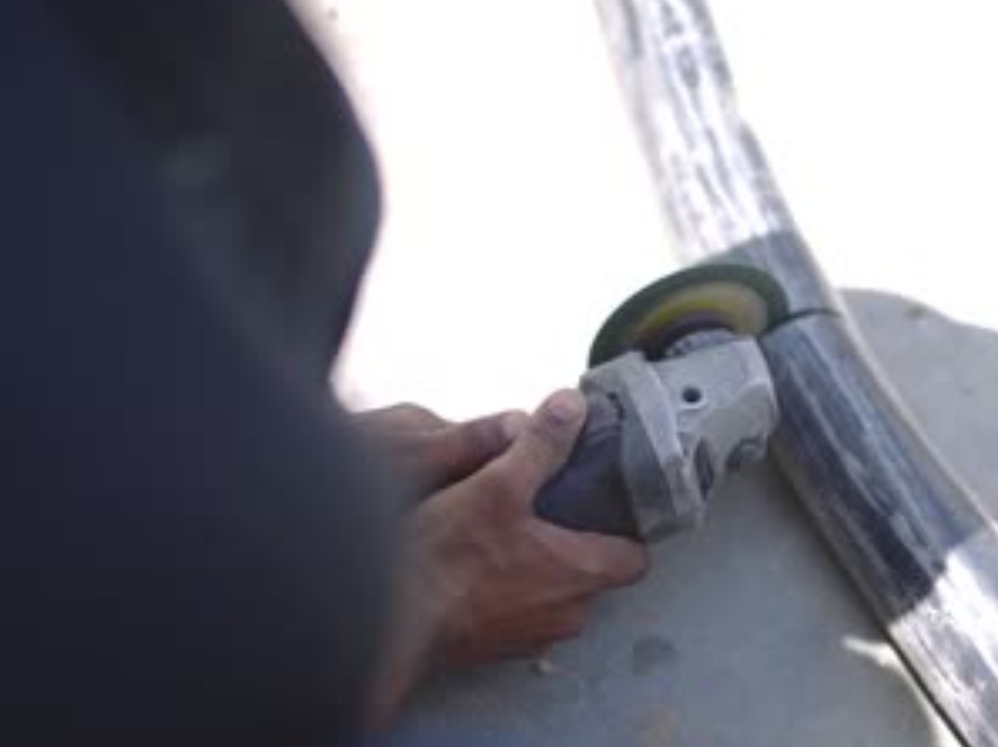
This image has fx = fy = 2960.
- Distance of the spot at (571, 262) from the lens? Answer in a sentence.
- The distance between the lens and the spot at (571, 262) is 1.76 m.
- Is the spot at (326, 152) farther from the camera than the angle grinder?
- No.
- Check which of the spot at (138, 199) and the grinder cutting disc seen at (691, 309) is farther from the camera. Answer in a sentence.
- Of the spot at (138, 199) and the grinder cutting disc seen at (691, 309), the more remote from the camera is the grinder cutting disc seen at (691, 309).
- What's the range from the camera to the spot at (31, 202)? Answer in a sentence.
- Relative to the camera, the spot at (31, 202) sits at a depth of 0.93 m.
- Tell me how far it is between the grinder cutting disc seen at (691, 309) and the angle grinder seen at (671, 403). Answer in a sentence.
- The actual distance between the grinder cutting disc seen at (691, 309) and the angle grinder seen at (671, 403) is close to 0.10 m.
